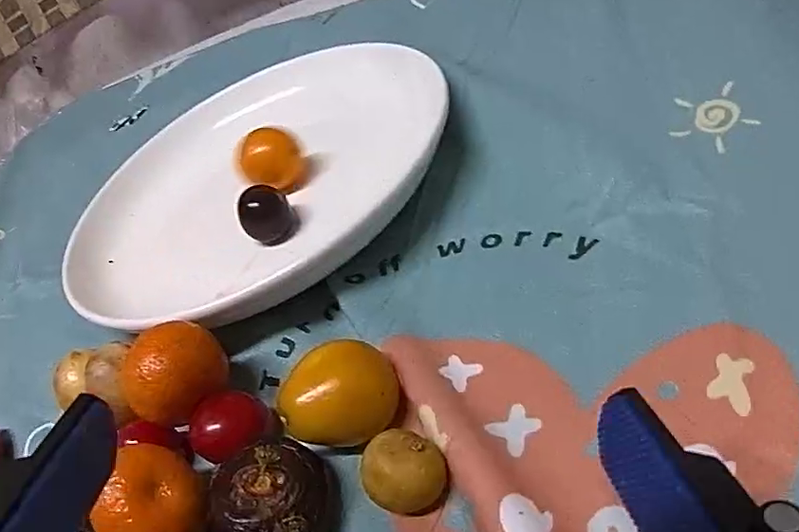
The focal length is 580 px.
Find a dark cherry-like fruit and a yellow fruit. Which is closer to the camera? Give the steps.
Dark cherry-like fruit: pixel (266, 213), depth ~ 29.3 cm
Yellow fruit: pixel (340, 393), depth ~ 18.8 cm
Compare the depths: 18.8 < 29.3
Answer: yellow fruit
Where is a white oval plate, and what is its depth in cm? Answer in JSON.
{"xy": [160, 247], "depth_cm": 35.6}
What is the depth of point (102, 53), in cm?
121.0
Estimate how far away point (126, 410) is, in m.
0.23
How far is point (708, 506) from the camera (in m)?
0.07
